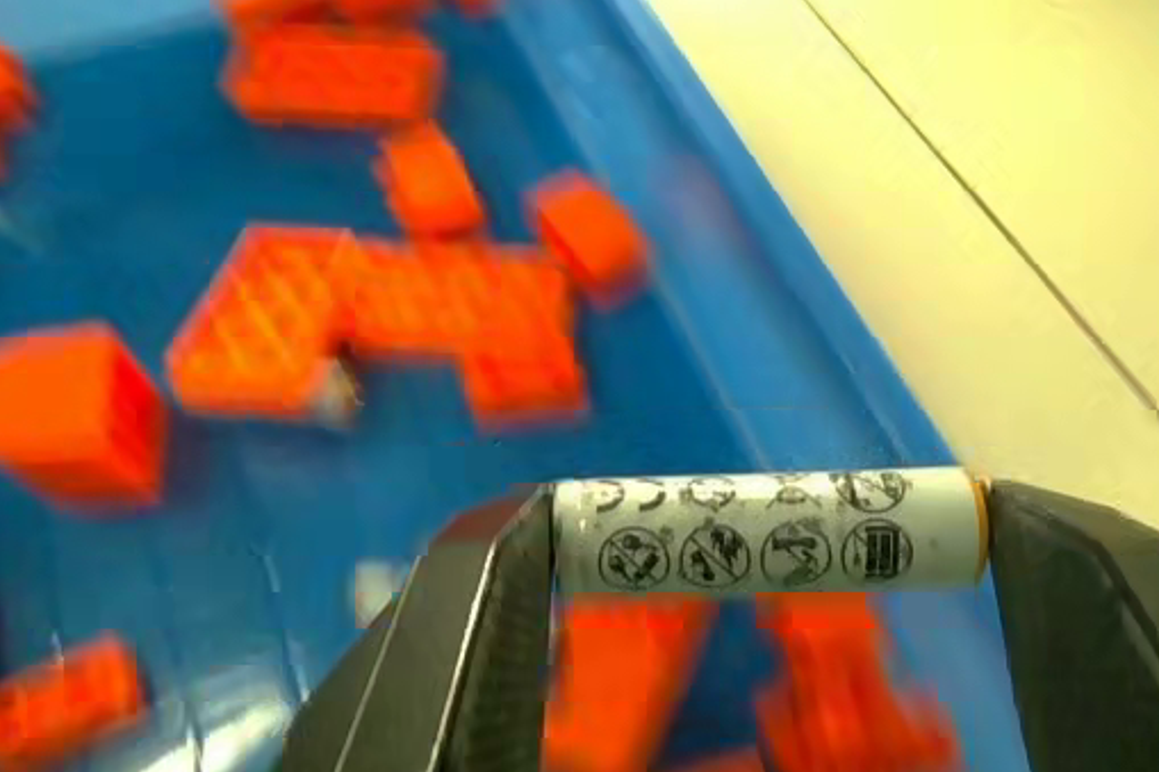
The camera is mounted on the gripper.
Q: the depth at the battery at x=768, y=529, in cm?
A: The range from the camera to the battery at x=768, y=529 is 9.8 centimeters.
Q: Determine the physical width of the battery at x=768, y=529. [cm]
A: The width across the battery at x=768, y=529 works out to 1.3 centimeters.
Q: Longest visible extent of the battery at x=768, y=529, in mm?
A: The longest measurement of the battery at x=768, y=529 is around 46 millimeters.
